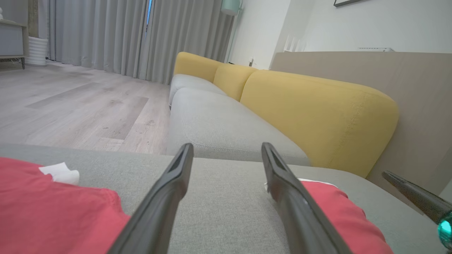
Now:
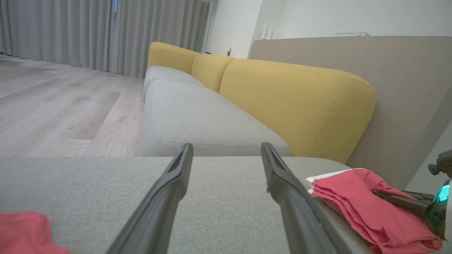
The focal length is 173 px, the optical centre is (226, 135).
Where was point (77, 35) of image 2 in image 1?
[112, 44]
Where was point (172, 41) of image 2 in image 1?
[197, 51]
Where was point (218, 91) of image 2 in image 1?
[239, 100]
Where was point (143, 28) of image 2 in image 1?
[172, 39]
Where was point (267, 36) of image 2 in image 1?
[290, 49]
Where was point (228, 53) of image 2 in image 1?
[250, 64]
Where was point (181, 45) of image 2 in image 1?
[205, 55]
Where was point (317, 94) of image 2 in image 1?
[338, 107]
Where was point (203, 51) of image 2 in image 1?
[226, 61]
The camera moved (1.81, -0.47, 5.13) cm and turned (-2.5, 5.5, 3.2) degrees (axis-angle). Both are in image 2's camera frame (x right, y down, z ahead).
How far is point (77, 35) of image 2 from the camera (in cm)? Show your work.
Same point in image 1: (112, 44)
Lens distortion: too large to triangulate
Depth ≈ 254.3 cm
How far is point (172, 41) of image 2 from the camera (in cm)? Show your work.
Same point in image 1: (197, 51)
Lens distortion: small
With the camera's turn undone = (197, 51) rotated by (2.5, -5.5, -3.2) degrees = (174, 42)
Shift in x = 174 − 172 = 2 px, too small to triangulate
Depth ≈ 305.7 cm
